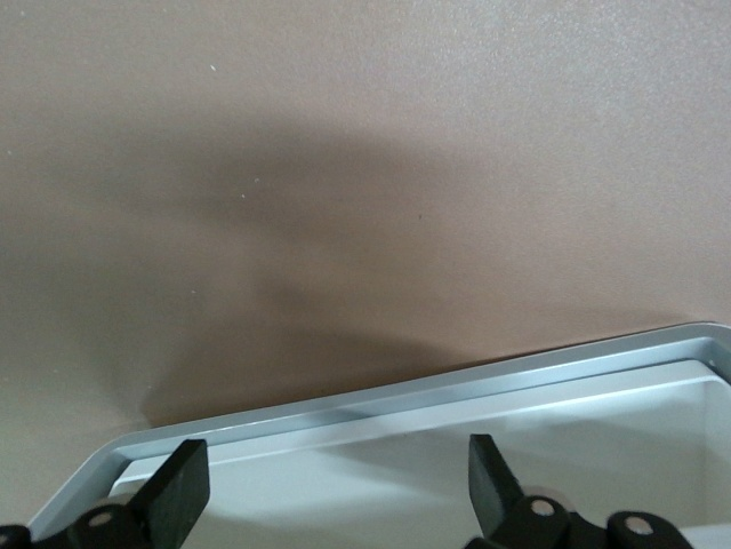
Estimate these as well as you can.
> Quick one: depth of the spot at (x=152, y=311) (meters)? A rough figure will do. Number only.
0.20
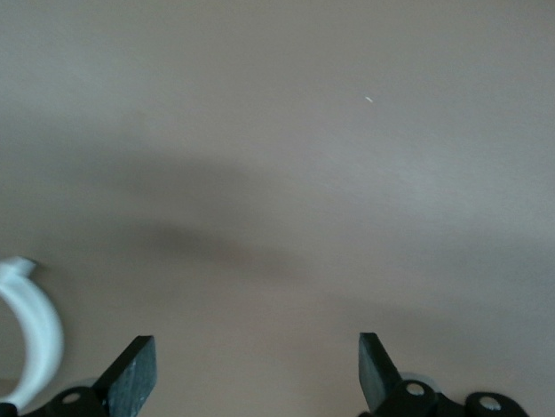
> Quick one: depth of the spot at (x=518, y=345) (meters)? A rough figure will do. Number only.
0.35
